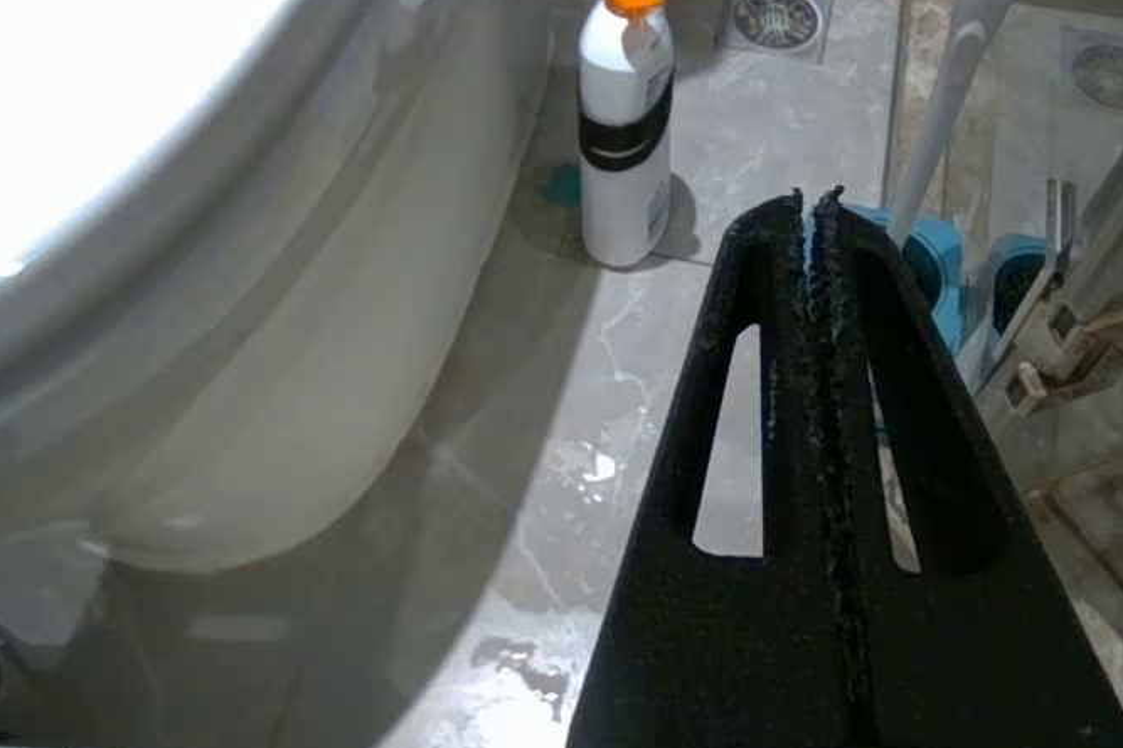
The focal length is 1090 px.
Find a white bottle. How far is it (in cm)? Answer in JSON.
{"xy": [625, 130], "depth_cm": 65.2}
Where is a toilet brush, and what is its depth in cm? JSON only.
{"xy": [973, 19], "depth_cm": 44.7}
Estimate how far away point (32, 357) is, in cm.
32.3
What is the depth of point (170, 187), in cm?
33.6
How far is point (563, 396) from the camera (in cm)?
74.5
